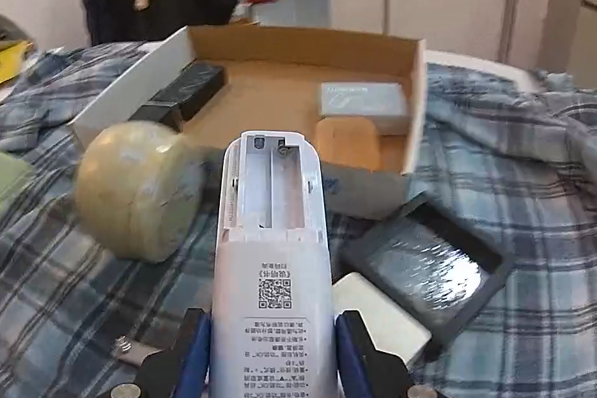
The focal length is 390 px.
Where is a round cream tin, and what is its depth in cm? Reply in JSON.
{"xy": [141, 198], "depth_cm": 17.3}
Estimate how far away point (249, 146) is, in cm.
15.6
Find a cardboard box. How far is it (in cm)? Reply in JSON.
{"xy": [417, 111], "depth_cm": 22.8}
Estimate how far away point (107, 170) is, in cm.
17.6
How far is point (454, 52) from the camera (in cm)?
143.4
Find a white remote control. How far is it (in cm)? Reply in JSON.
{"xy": [273, 336], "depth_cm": 10.8}
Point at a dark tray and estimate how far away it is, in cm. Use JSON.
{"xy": [430, 265], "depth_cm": 19.7}
